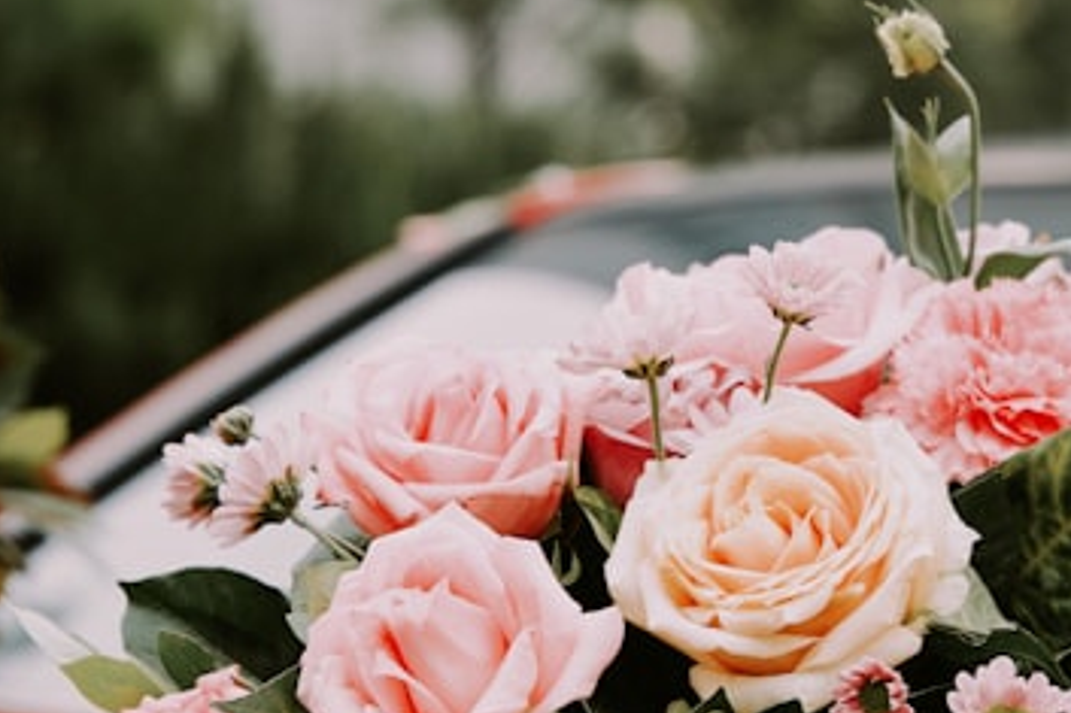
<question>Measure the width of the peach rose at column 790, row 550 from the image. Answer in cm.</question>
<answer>roughly 7.5 cm</answer>
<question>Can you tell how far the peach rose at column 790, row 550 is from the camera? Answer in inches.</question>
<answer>roughly 32.8 in</answer>
